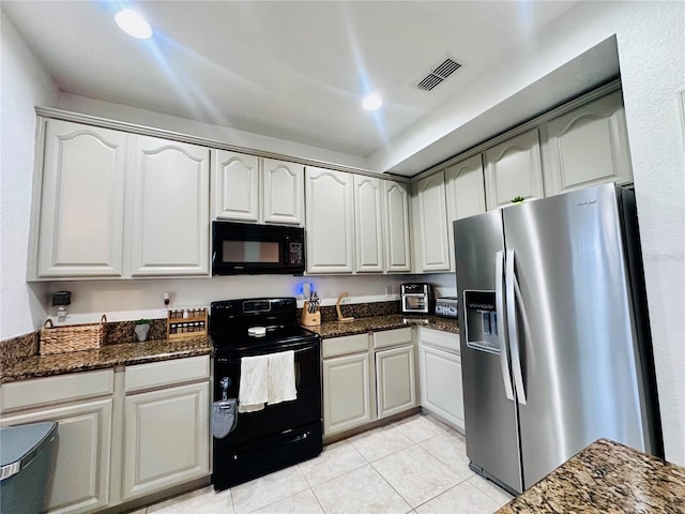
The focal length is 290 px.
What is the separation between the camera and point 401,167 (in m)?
2.97

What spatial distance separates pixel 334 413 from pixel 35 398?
177 cm

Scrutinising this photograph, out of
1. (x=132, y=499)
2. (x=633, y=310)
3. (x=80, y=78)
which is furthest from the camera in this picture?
(x=80, y=78)

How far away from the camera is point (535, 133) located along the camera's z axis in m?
2.06

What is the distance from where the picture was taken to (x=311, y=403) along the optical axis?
2139 millimetres

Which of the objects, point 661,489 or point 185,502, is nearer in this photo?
point 661,489

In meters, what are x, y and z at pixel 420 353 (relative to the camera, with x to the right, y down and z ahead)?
(0.73, 0.91, 2.70)

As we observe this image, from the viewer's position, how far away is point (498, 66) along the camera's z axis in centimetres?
188

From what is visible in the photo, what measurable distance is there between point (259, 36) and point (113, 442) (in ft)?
8.03

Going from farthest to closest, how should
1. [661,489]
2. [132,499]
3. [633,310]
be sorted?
[132,499], [633,310], [661,489]

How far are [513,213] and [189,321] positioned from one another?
235 centimetres

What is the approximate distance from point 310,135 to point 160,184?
1428 millimetres

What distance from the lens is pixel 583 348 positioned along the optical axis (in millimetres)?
1374

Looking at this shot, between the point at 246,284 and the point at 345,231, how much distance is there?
1.03 metres

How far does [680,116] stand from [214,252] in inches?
103

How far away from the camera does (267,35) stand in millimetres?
1662

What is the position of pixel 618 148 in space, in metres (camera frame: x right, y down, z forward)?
(1.58, -0.62, 1.65)

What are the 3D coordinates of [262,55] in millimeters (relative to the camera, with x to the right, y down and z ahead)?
(-496, -1256, 1798)

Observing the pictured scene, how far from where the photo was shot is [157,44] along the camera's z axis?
1691 millimetres

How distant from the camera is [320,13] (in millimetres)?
1531

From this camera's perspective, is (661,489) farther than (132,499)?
No

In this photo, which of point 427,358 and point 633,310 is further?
point 427,358

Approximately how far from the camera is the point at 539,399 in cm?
152
